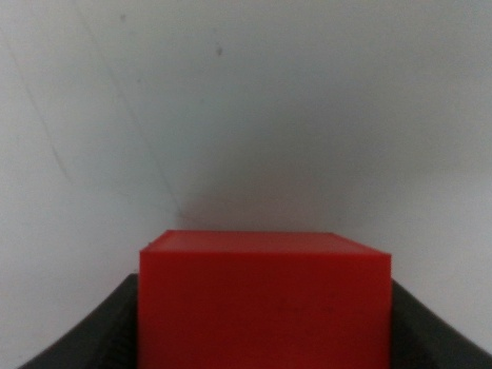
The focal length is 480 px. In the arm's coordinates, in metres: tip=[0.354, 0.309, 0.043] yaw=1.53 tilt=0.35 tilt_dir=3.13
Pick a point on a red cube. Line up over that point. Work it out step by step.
Red cube: pixel (261, 307)
Spot straight below the gripper: (254, 315)
Gap right in the image ≈ 0.002 m
Gap up in the image ≈ 0.006 m
Image right, in the arm's axes = (cos(yaw), sin(yaw)) = (cos(1.53), sin(1.53)) = (0.041, 0.999)
Image up, in the arm's axes = (-sin(yaw), cos(yaw)) = (-0.999, 0.041)
Move = gap right * image right + gap up * image up = 0.002 * (0.041, 0.999) + 0.006 * (-0.999, 0.041) = (-0.006, 0.002) m
New position = tip + move = (0.354, 0.309) + (-0.006, 0.002) = (0.348, 0.311) m
Length of the move = sqrt((-0.006)^2 + 0.002^2) = 0.006 m
Lined up to begin with (within 0.02 m)? 0.006 < 0.02, so yes
